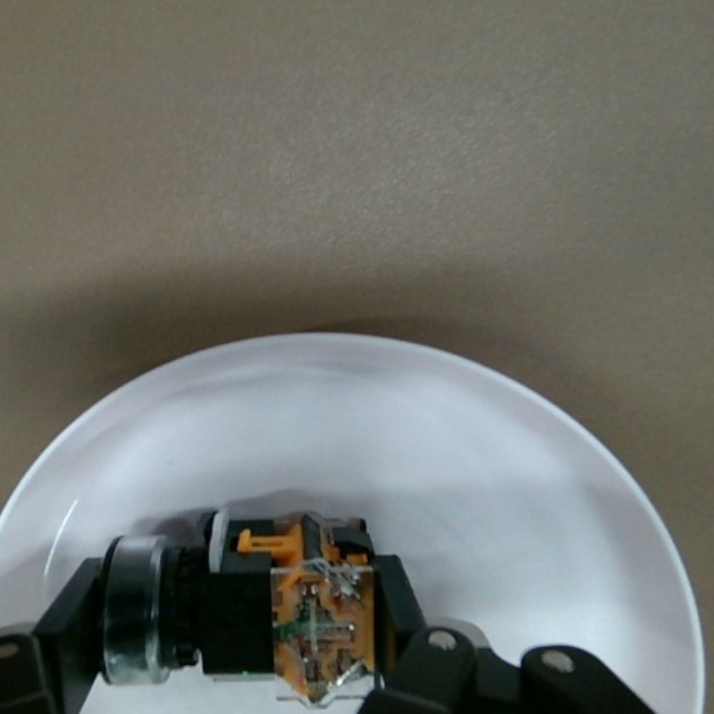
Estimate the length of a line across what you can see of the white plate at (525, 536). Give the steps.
Physical span ~ 16.3 cm
Edges: (28, 473), (675, 550)
Apparent span = sqrt((675 - 28)**2 + (550 - 473)**2) = 652 px
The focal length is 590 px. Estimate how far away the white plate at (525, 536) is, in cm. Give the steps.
Depth = focal length * physical span / apparent span = 590 * 16.3 / 652 = 14.8 cm
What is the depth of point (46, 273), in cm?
15.5
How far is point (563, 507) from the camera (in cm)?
15.1
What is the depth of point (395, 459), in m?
0.152
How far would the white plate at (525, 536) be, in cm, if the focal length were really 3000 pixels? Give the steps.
Depth = focal length * physical span / apparent span = 3000 * 16.3 / 652 = 75.0 cm
